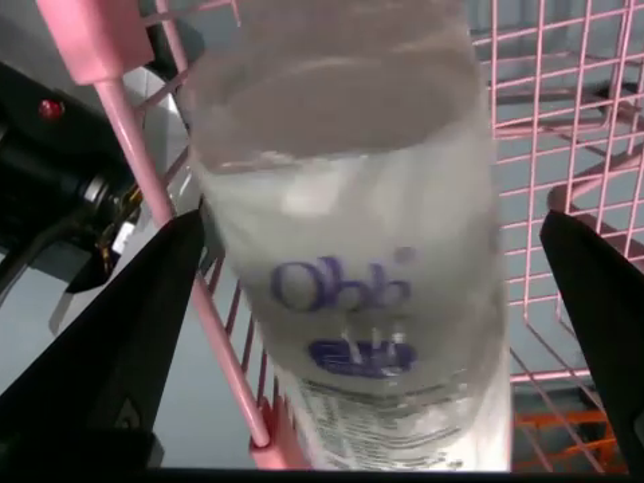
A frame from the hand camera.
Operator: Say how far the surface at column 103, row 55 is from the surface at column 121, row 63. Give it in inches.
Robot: Around 0.2 in, point to point.
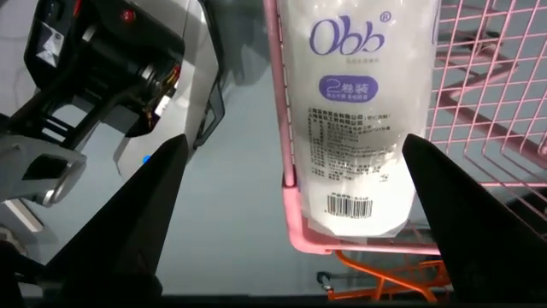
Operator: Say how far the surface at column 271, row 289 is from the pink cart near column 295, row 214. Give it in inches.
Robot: Around 66.5 in, point to point.
